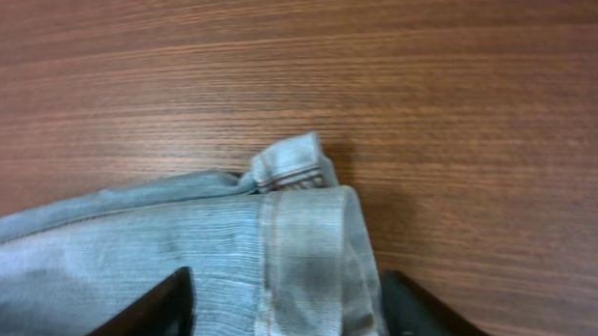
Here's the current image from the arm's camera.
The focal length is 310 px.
Q1. Is it the spot at pixel column 35, row 153 or the spot at pixel column 198, row 184 that's closer to the camera?
A1. spot at pixel column 198, row 184

Q2. Which is nearer to the camera, would you say: the spot at pixel column 417, row 45 or the spot at pixel column 185, row 69?
A2. spot at pixel column 417, row 45

Q3. what depth is the spot at pixel column 270, row 73 at
[cm] Just the number.
A3. 17.4

Q4. how far apart the spot at pixel column 198, row 184 and the spot at pixel column 288, row 200
[cm] Just the number.
A4. 6.4

Q5. I'd like the distance from the camera to the spot at pixel column 551, row 16. [cm] Just the number.
A5. 14.0

Q6. Please determine how far apart the spot at pixel column 185, row 69 and the spot at pixel column 417, row 45 are. [cm] Just the number.
A6. 13.3

Q7. Report the depth value at the spot at pixel column 288, row 200. [cm] Just the number.
A7. 12.3

